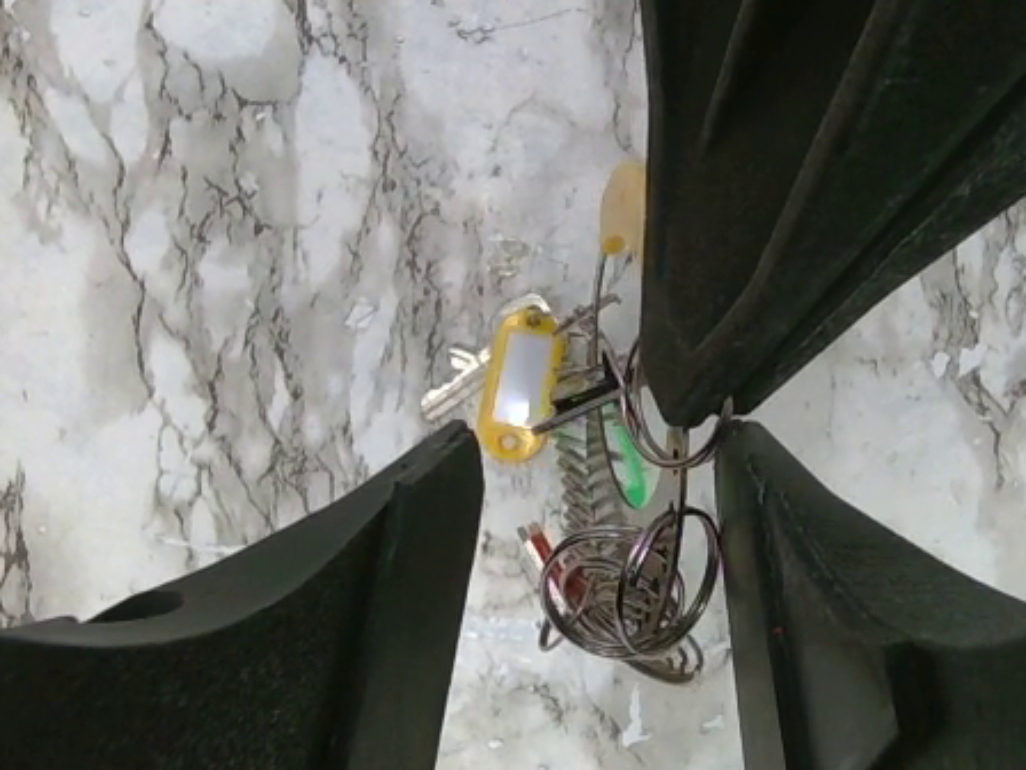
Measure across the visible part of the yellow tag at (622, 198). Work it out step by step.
Actual size ≈ 2.9 cm
Edges: (622, 163), (622, 253)
Apparent size = 253 - 163 = 90 px
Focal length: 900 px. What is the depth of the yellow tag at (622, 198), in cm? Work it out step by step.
Distance = focal length * actual size / apparent size = 900 * 2.9 / 90 = 29.0 cm
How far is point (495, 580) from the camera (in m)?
0.286
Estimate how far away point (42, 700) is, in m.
0.045
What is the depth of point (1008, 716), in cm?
4.4
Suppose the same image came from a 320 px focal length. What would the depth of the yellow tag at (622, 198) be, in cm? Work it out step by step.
Distance = focal length * actual size / apparent size = 320 * 2.9 / 90 = 10.3 cm
